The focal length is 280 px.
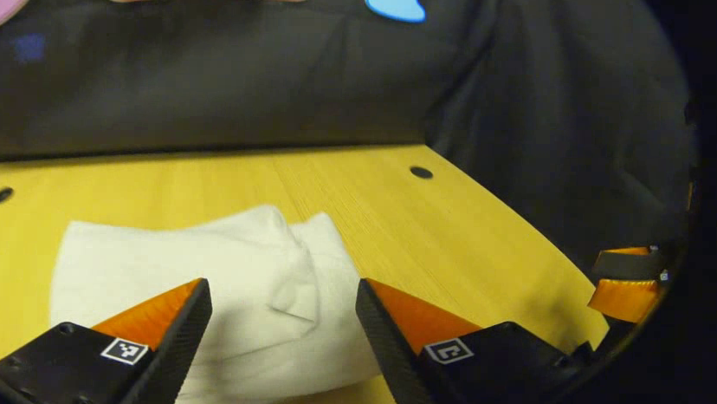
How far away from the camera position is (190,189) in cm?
35.8

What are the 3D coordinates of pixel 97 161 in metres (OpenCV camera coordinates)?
(-0.462, -0.071, 0.328)

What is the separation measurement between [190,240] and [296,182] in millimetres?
218

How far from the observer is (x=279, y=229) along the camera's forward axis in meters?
0.31

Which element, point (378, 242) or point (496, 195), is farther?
point (496, 195)

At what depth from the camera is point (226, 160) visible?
1.476 feet

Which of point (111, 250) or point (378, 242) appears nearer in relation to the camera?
point (111, 250)

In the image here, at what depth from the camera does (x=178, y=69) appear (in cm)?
30.8

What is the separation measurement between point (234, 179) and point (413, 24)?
0.48m

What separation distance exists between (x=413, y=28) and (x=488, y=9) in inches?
8.83

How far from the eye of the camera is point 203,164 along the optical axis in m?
0.42

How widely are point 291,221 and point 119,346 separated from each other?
0.31 meters

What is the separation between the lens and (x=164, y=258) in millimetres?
233

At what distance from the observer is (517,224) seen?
52.4 centimetres

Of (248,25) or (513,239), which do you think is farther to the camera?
(513,239)

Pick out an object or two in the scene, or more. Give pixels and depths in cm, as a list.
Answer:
- yellow wooden table (468, 234): 44.8 cm
- white trousers (217, 285): 22.9 cm

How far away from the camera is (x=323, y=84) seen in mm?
451

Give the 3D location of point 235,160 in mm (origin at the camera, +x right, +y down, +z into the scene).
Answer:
(-218, -83, 455)
